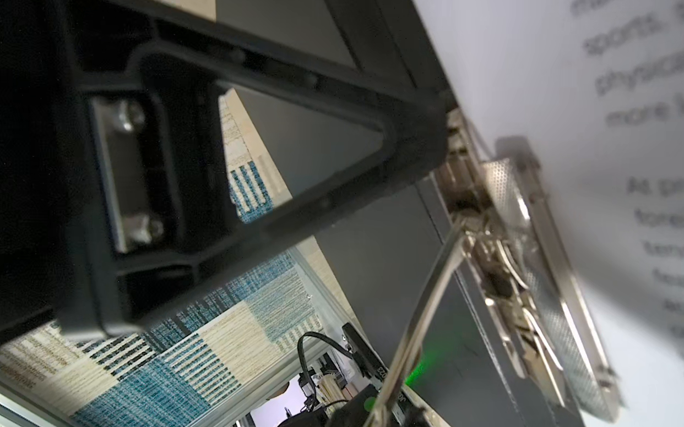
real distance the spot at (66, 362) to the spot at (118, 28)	24 inches
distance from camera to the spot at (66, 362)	22 inches
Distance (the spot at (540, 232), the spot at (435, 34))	2 inches
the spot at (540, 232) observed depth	3 inches
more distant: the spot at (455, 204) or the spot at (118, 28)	The spot at (455, 204)
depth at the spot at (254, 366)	29 inches
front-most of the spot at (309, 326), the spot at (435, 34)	The spot at (435, 34)
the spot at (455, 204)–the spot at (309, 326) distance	27 inches
